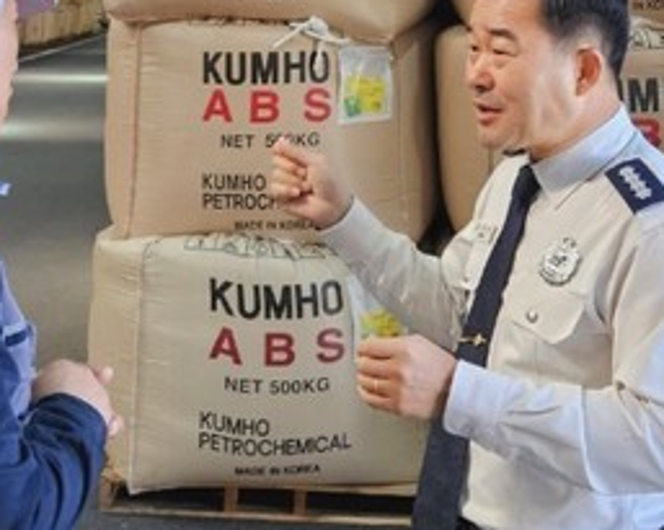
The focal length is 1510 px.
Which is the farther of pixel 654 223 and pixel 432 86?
pixel 432 86

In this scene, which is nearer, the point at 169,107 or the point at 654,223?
the point at 654,223

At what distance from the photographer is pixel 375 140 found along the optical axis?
13.1 ft

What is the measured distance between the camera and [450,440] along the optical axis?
2115 mm

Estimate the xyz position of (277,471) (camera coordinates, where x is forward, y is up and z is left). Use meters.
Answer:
(4.03, -0.55, 0.15)

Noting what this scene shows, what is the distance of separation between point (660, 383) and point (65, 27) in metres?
23.1

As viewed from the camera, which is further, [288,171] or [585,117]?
[288,171]

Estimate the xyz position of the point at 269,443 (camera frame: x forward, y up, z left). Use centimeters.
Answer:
(399, -47, 16)

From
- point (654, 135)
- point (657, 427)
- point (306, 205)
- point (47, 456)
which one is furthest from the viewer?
point (654, 135)

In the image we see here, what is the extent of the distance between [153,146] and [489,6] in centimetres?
209

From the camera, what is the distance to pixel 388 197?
4042 millimetres

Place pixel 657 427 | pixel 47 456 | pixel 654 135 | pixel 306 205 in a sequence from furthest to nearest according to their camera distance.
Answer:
pixel 654 135, pixel 306 205, pixel 657 427, pixel 47 456

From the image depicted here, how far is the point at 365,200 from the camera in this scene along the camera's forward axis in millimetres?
4005

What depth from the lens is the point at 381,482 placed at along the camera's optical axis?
13.4 ft

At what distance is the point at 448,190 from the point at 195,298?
75 cm

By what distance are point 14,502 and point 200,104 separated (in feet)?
8.85

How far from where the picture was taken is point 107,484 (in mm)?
4134

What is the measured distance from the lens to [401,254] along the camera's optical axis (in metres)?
2.35

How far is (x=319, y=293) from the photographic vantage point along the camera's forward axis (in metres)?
3.94

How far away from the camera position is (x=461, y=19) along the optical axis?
167 inches

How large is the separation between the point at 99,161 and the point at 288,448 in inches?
274

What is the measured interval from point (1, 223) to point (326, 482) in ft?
14.9

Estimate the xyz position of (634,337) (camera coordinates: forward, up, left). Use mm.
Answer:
(1797, -82, -347)
